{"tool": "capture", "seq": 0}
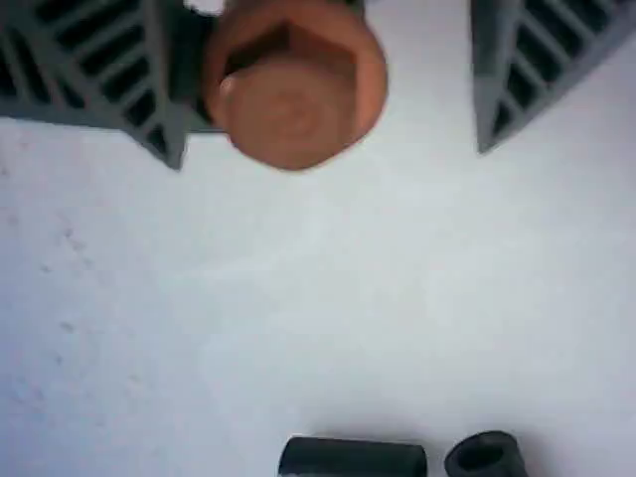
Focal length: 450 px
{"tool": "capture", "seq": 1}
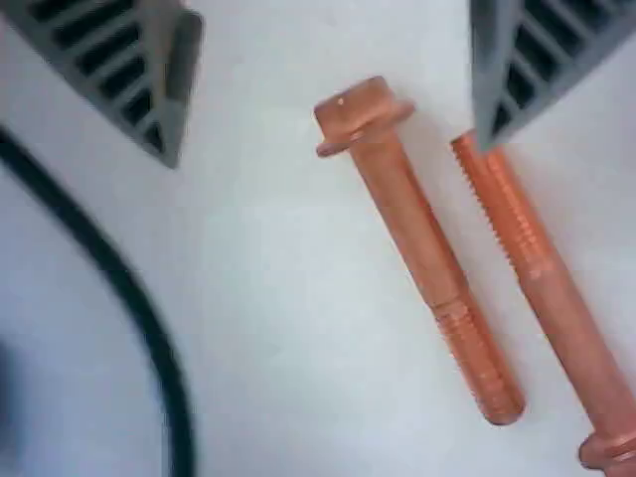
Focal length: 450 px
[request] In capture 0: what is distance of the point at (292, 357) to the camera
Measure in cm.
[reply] Somewhere near 18 centimeters.
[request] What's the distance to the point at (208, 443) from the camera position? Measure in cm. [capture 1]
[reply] About 16 centimeters from the camera.
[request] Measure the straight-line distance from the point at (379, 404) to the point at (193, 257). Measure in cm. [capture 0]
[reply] Approximately 10 centimeters.
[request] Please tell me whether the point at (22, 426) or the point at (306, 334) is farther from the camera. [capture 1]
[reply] The point at (306, 334), I'd say.
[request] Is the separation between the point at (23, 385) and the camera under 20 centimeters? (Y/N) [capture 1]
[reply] Y
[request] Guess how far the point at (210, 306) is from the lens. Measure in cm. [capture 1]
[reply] Roughly 17 centimeters from the viewpoint.
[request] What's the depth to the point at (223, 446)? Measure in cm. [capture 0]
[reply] Around 16 centimeters.
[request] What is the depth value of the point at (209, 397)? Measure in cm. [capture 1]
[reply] 17 centimeters from the camera.
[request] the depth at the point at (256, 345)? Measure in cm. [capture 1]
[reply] Somewhere near 18 centimeters.
